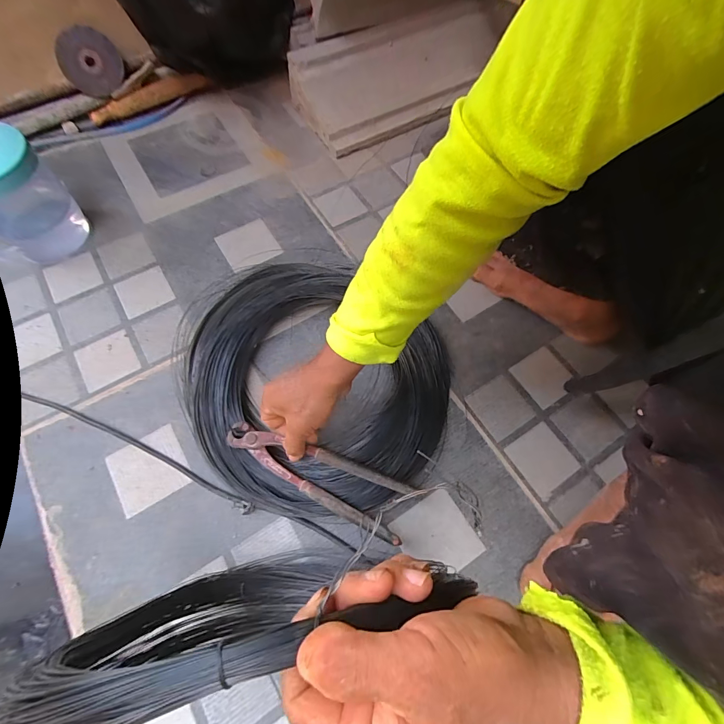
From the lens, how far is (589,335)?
1.660 feet

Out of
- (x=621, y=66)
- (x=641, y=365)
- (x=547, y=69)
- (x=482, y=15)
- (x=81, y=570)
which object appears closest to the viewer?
(x=621, y=66)

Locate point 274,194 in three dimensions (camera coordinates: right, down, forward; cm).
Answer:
(-14.6, -28.1, 62.5)

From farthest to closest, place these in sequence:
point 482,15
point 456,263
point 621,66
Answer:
point 482,15, point 456,263, point 621,66

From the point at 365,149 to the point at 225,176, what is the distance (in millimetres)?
248

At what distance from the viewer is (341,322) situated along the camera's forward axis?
34.5cm

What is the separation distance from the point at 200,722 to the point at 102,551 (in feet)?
0.65

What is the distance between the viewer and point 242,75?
2.221 ft

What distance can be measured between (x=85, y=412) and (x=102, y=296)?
171 mm

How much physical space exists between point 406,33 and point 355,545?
0.85m

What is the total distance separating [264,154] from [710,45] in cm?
65.0

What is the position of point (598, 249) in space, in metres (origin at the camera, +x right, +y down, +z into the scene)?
(0.236, -0.112, 0.371)

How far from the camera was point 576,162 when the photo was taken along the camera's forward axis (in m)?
0.20

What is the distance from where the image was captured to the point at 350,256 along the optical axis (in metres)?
0.59

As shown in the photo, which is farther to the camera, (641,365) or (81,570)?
(81,570)

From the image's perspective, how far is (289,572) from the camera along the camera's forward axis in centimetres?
41.0

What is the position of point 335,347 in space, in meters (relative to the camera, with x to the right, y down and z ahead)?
(-0.025, -0.013, 0.351)

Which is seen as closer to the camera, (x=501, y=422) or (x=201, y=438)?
(x=201, y=438)

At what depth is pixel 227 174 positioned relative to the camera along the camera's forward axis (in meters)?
0.63

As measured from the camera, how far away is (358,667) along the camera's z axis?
14.8 centimetres

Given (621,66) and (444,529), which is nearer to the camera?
(621,66)

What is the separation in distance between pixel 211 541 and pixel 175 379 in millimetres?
208

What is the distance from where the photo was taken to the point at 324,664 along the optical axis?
0.15 m
